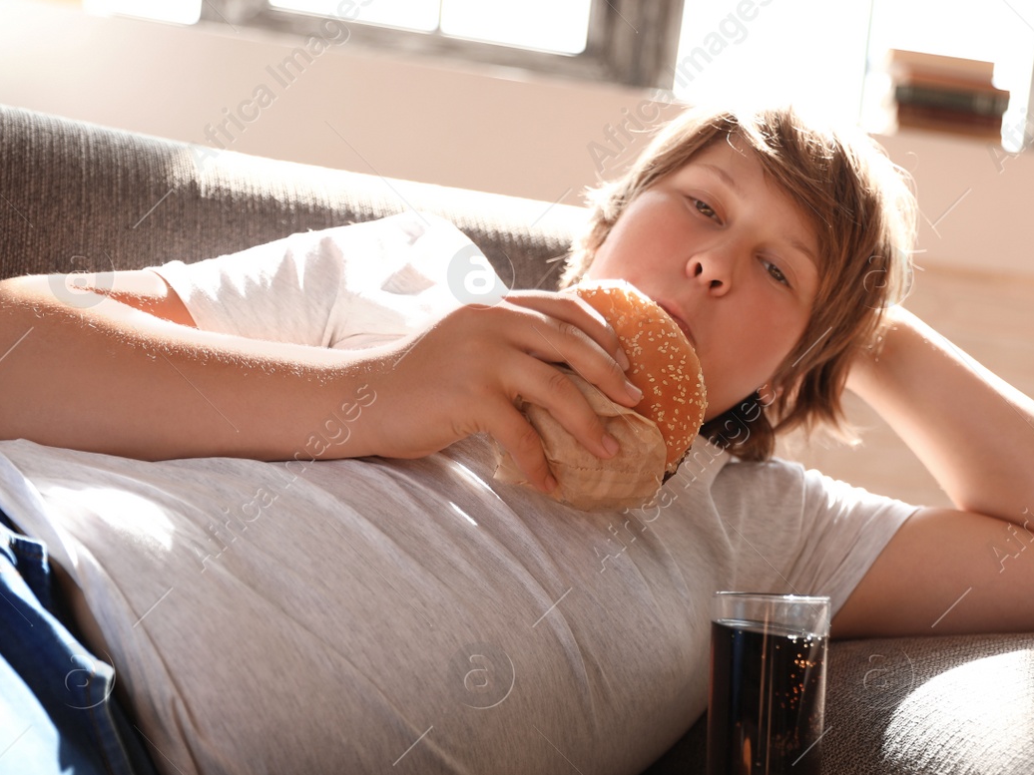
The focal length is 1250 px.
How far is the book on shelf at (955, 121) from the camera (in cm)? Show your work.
Opposite edges: (895, 116), (1000, 130)
Physical span ≈ 24.9 cm
Apparent span = √((1000 - 895)² + (130 - 116)²) = 106 px
Depth = focal length · physical span / apparent span = 1250 · 24.9 / 106 = 293.6 cm
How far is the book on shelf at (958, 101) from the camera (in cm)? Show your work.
Opposite edges: (894, 93), (1008, 105)
Physical span ≈ 26.9 cm
Apparent span = √((1008 - 894)² + (105 - 93)²) = 115 px
Depth = focal length · physical span / apparent span = 1250 · 26.9 / 115 = 292.4 cm
